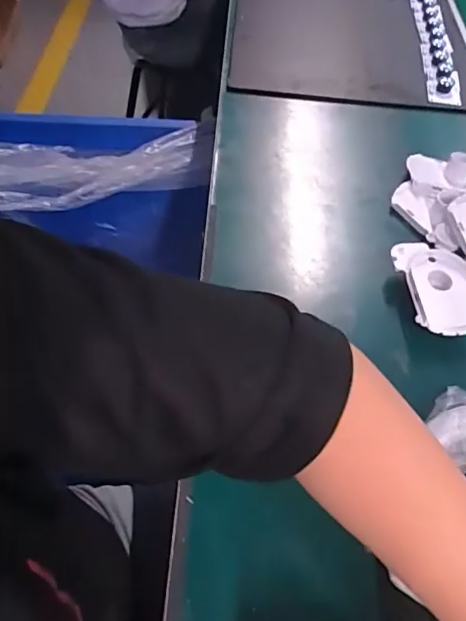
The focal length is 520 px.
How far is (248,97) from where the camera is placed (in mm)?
680

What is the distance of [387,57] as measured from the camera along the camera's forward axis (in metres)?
0.875

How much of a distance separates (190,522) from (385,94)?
1.987 ft

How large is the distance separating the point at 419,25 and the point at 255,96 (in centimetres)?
31.7

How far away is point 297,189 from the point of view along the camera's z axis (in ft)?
1.935

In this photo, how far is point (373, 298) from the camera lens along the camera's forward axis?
1.688 ft

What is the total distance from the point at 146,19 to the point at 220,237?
80.4cm

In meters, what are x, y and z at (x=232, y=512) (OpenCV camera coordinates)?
(0.000, 0.151, 0.385)

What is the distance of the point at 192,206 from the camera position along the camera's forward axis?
86.4 cm

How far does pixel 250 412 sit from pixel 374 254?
0.349 metres

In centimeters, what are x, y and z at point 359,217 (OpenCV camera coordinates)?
(14.0, -10.2, 56.7)

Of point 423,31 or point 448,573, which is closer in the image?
point 448,573

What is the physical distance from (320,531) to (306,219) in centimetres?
32.3

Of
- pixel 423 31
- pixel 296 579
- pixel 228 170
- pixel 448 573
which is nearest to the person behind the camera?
pixel 448 573

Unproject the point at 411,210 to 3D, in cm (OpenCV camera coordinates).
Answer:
(19.8, -11.1, 57.0)

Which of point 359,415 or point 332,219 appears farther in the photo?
point 332,219

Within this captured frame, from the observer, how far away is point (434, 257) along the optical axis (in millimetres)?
503

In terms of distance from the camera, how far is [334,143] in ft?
2.086

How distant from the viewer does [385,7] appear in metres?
0.853

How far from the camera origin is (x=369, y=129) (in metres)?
0.646

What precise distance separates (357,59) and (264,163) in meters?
0.412

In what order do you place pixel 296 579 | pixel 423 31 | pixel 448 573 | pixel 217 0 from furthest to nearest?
pixel 217 0
pixel 423 31
pixel 296 579
pixel 448 573
